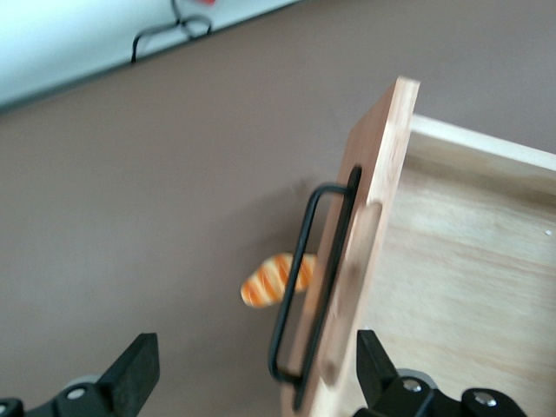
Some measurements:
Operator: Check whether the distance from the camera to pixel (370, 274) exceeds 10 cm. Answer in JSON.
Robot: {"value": true}
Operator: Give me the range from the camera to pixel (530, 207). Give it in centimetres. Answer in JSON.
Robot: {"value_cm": 34.5}
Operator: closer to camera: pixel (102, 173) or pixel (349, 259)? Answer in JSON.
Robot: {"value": "pixel (349, 259)"}
